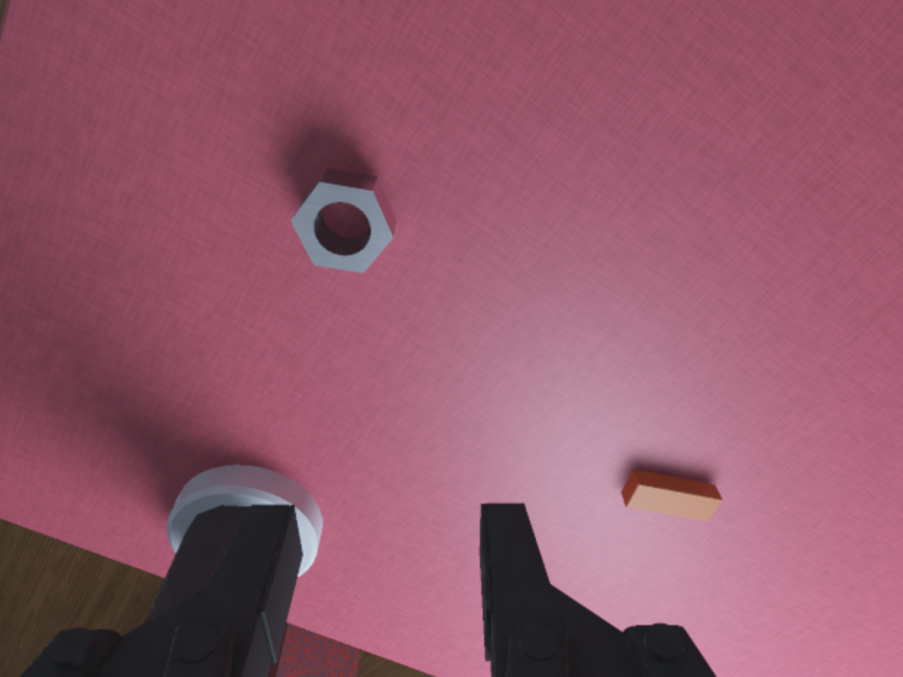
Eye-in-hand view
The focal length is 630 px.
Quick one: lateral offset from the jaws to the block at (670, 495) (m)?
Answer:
Right: 0.139 m.
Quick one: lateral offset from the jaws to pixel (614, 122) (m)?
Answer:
Right: 0.081 m.
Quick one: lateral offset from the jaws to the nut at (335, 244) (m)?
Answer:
Left: 0.042 m.
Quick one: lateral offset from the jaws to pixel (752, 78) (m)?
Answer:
Right: 0.136 m.
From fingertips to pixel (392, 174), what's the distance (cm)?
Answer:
20.7 cm.
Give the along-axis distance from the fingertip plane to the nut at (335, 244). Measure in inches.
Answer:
7.7 in.
